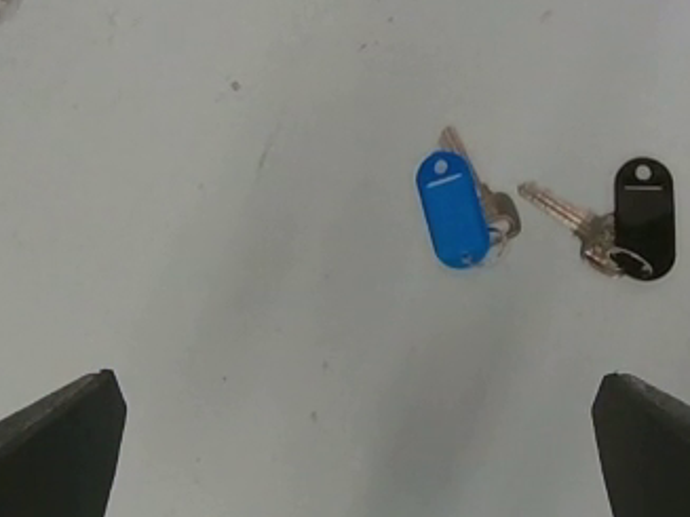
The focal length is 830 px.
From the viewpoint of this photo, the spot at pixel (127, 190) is 355 mm away.
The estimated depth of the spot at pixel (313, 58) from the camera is 352 mm.
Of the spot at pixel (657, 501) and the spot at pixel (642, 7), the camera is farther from the spot at pixel (642, 7).
